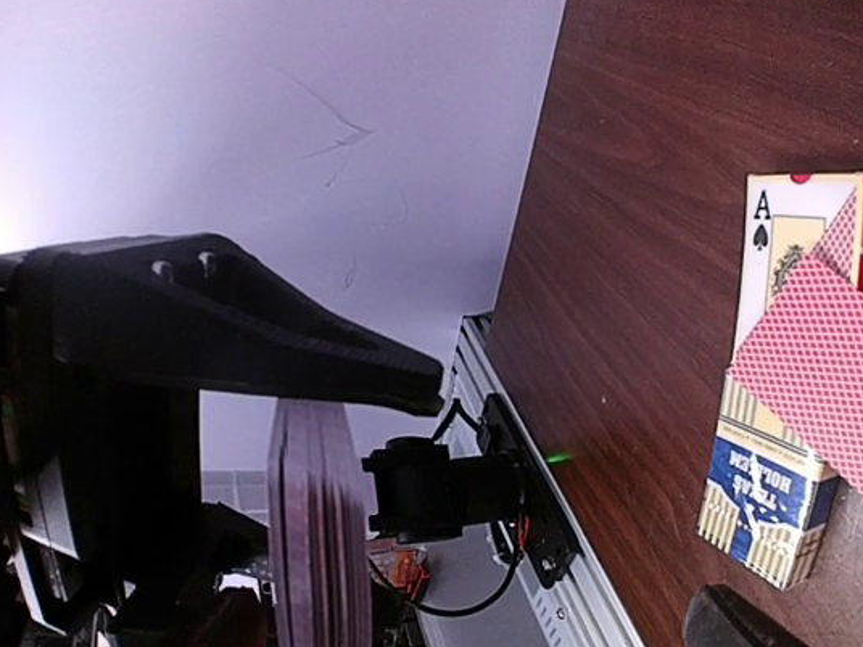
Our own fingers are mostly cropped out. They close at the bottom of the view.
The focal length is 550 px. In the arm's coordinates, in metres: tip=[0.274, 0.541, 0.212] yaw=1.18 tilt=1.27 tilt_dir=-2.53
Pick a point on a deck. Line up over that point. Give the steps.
Deck: pixel (317, 565)
Where the gripper would land: (475, 628)
Error right in the image ≈ 0.011 m (measured parallel to the ground, though from here the point appears left of the landing spot)
Error up in the image ≈ 0.018 m
Image right, in the arm's axes = (cos(yaw), sin(yaw)) = (cos(1.18), sin(1.18)) = (0.381, 0.925)
Image up, in the arm's axes = (-sin(yaw), cos(yaw)) = (-0.925, 0.381)
Move = error right * image right + error up * image up = 0.011 * (0.381, 0.925) + 0.018 * (-0.925, 0.381) = (-0.012, 0.017) m
Target = tip + move = (0.274, 0.541) + (-0.012, 0.017) = (0.262, 0.558) m
Length of the move = sqrt((-0.012)^2 + 0.017^2) = 0.021 m
Already lined up (within 0.02 m)? 0.021 >= 0.02, so no
